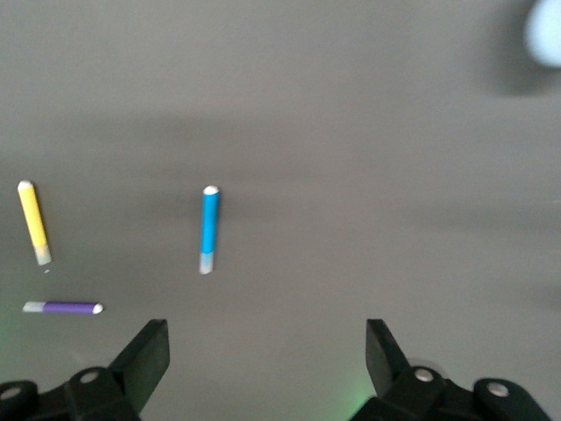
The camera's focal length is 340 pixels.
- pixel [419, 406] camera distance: 9.1 centimetres.
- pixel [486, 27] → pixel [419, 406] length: 36.0 centimetres.
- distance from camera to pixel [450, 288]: 46.3 centimetres.
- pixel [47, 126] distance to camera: 41.1 centimetres.
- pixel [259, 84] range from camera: 36.5 centimetres.
